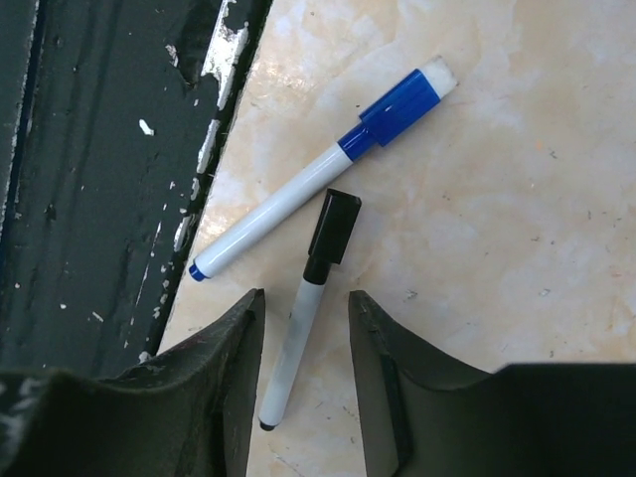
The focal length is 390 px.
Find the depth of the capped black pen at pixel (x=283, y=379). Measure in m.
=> 0.160 meters
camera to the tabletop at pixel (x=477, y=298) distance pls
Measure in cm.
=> 15.2 centimeters
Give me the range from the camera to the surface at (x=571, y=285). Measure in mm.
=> 149 millimeters
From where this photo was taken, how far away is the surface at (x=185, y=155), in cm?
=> 13.6 centimeters
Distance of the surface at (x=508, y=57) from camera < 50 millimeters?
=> nope
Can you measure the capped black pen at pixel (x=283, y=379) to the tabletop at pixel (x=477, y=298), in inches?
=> 3.3 inches
